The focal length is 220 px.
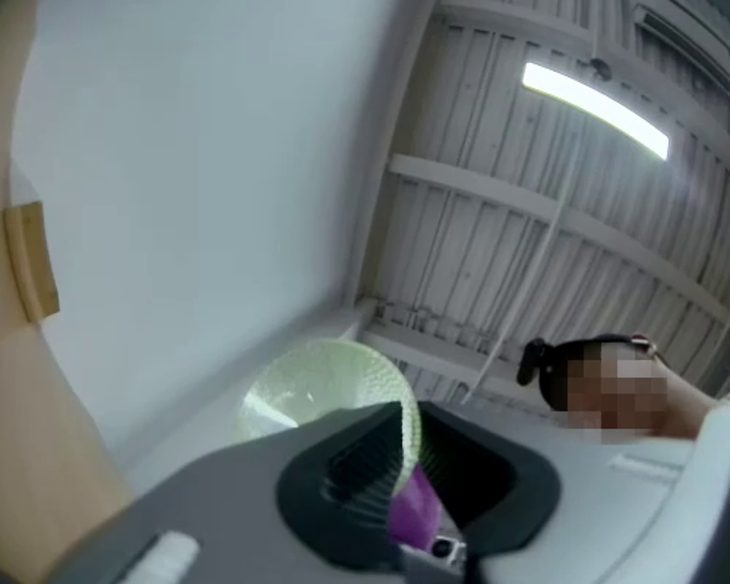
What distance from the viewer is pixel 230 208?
73.2 cm

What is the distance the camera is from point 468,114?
53.83 inches

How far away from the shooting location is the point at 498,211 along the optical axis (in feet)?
4.949

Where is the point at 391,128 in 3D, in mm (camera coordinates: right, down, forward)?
(151, -1144, 1326)

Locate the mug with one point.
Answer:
(316, 388)

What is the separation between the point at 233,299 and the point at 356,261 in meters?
1.015

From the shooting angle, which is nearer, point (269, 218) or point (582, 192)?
point (269, 218)

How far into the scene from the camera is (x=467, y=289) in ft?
5.905

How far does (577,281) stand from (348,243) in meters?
1.947

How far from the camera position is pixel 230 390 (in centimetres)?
95.2

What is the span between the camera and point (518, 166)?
1.339 meters

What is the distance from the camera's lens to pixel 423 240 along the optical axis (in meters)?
1.828

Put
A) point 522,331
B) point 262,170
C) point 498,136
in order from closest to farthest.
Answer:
point 262,170
point 498,136
point 522,331

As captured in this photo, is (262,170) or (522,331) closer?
(262,170)

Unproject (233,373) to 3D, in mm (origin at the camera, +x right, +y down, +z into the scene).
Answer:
(-650, 392, 982)

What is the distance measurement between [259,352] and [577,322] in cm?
248.2

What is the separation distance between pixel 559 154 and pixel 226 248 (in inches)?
88.76

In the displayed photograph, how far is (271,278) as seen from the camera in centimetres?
105.8
